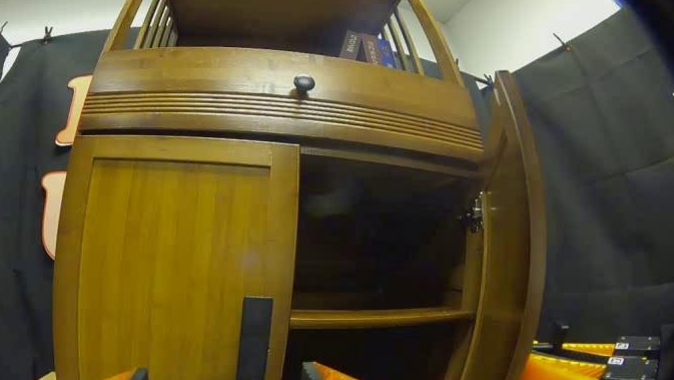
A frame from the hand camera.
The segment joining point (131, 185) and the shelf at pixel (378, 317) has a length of 354 millimeters.
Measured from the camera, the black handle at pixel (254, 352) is 285 millimeters away.
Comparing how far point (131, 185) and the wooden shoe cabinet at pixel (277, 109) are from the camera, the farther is the wooden shoe cabinet at pixel (277, 109).
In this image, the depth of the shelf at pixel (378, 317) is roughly 376 millimeters.
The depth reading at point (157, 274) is 304 millimeters.
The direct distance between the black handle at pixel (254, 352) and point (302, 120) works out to 310 millimeters.
